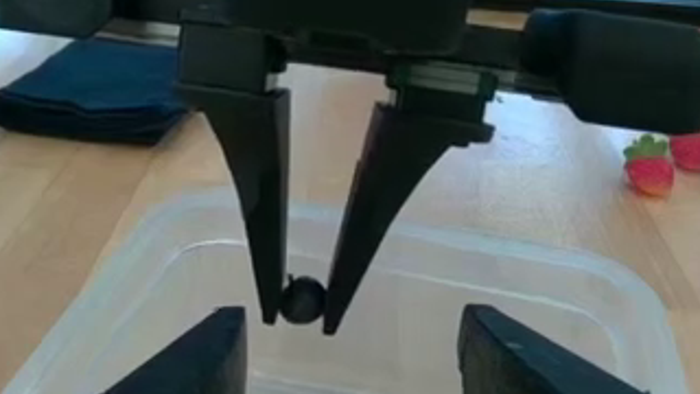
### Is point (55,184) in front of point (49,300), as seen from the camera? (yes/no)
no

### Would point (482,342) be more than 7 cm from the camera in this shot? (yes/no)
yes

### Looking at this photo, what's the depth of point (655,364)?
roughly 21.0 cm

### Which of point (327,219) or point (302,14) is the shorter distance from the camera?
point (302,14)

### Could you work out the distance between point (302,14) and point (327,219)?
roughly 12.0 cm

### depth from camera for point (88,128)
roughly 42.5 cm

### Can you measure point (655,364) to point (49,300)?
roughly 24.1 cm

